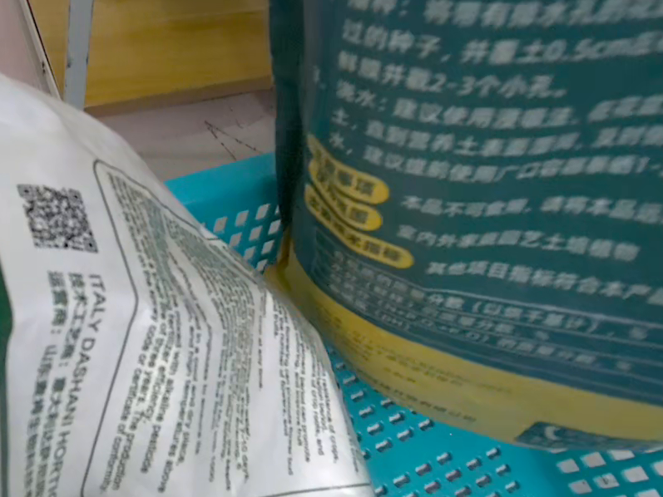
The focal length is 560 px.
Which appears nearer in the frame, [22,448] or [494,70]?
[22,448]

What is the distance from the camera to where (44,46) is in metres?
0.30

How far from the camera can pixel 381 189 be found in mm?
166

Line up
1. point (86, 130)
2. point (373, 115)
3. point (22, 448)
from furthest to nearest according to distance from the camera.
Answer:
point (373, 115) → point (86, 130) → point (22, 448)

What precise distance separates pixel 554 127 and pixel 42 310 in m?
0.12

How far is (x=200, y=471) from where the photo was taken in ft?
0.41

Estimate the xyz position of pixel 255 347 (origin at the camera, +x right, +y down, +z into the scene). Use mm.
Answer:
(-22, 27, 160)

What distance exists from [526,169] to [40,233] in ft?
0.37

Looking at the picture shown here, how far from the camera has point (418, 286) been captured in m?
0.19

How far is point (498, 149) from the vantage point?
0.15m

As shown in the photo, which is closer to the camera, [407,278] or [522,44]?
[522,44]

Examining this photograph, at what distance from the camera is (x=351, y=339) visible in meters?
0.21

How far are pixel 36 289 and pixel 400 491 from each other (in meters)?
0.26

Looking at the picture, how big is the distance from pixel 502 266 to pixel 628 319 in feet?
0.11

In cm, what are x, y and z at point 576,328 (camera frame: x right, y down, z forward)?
(6.4, 2.2, 18.3)

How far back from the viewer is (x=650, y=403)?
0.20 m

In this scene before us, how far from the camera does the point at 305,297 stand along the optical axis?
221mm

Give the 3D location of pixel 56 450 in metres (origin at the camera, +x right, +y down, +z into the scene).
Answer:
(-0.050, 0.035, 0.093)

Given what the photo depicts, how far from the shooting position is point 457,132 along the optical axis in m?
0.15

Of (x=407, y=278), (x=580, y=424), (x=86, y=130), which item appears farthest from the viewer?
(x=580, y=424)

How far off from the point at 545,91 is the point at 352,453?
0.10 metres

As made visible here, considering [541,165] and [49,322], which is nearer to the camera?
[49,322]

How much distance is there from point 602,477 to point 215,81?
29.1 cm
